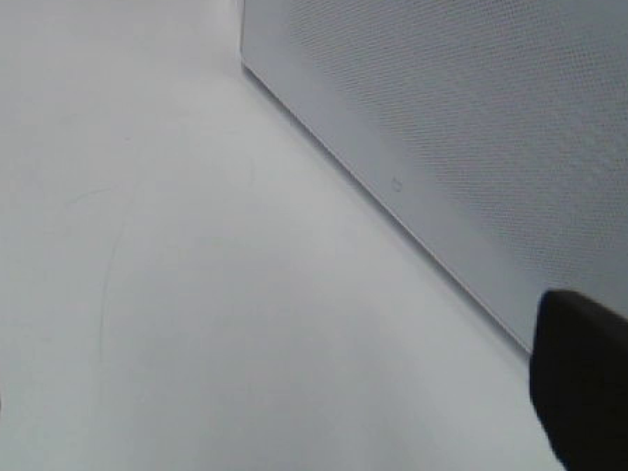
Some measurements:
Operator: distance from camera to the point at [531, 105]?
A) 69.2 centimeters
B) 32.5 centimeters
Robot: B) 32.5 centimeters
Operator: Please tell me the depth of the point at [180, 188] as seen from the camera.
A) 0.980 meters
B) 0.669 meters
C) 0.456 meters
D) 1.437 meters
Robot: C) 0.456 meters
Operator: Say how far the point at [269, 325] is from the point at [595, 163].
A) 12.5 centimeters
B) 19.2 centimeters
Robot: B) 19.2 centimeters
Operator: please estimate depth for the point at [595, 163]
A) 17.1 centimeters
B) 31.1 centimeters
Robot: B) 31.1 centimeters
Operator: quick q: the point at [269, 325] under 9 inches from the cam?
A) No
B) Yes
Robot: A) No
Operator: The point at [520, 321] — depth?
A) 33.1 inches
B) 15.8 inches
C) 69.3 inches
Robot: B) 15.8 inches
